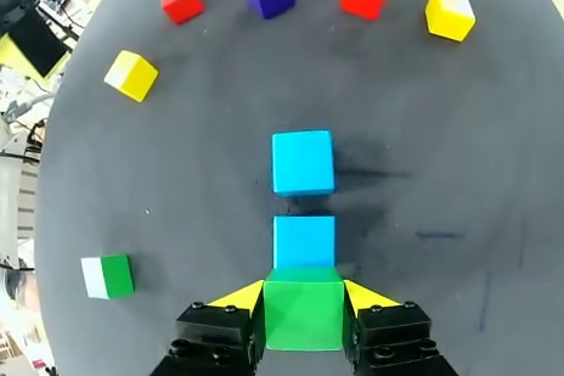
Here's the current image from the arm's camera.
In this photo, the way the yellow cube near (130, 74) must go, left or right, to reach the blue cube near (303, 172) is right.
Toward the blue cube near (303, 172), the yellow cube near (130, 74) must move in the image in this vertical direction: down.
